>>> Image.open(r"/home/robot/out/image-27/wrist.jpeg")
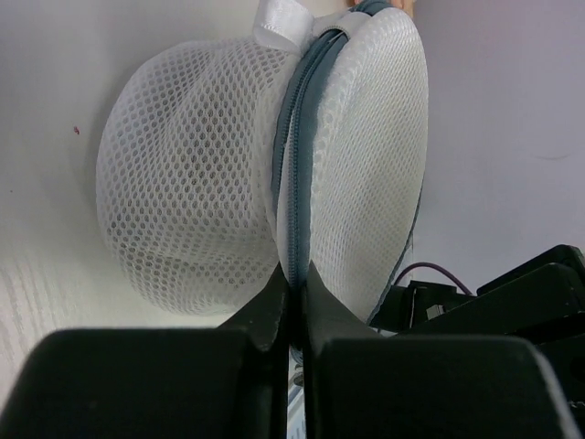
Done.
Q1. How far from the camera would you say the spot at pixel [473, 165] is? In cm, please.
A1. 64.6 centimetres

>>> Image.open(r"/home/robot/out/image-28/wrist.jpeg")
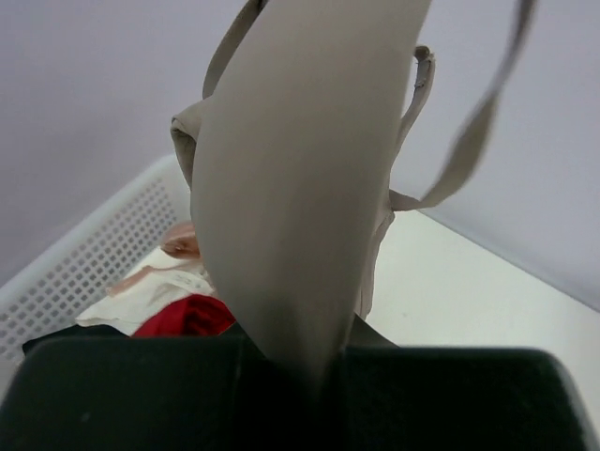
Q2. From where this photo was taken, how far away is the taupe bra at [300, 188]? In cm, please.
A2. 7.0 centimetres

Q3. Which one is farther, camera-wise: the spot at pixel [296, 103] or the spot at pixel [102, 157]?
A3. The spot at pixel [102, 157]

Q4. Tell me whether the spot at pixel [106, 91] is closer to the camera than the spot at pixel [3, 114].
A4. No

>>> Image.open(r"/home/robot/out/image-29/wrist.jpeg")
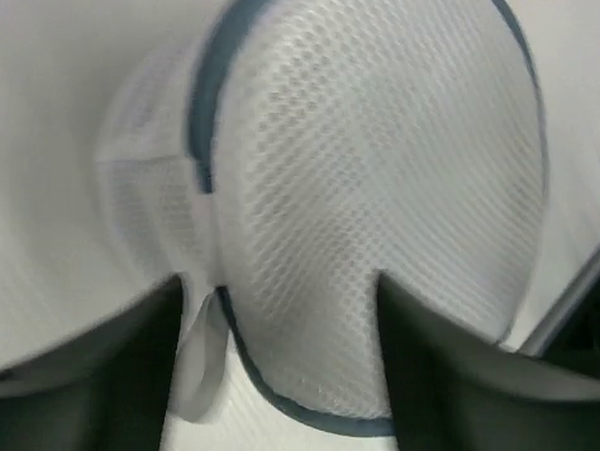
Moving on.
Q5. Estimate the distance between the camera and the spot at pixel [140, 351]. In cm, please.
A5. 10.3 centimetres

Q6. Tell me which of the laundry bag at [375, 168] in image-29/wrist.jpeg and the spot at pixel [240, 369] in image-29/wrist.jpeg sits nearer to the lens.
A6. The laundry bag at [375, 168] in image-29/wrist.jpeg

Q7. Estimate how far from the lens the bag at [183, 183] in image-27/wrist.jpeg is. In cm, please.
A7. 14.9 centimetres

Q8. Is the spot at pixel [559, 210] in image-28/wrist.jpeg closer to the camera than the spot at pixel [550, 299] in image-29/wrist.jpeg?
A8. No

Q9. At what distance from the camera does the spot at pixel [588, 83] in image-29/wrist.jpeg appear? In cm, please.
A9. 47.5 centimetres

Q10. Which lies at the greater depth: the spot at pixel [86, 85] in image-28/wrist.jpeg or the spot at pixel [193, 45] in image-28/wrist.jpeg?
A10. The spot at pixel [193, 45] in image-28/wrist.jpeg

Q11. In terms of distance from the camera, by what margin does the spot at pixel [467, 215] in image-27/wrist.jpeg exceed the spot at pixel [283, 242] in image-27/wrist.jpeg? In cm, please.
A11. 56.0 centimetres

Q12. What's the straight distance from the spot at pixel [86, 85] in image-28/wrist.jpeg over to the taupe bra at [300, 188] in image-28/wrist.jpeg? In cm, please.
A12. 36.0 centimetres

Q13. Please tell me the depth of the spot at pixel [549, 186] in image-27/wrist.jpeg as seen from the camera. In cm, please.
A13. 59.6 centimetres

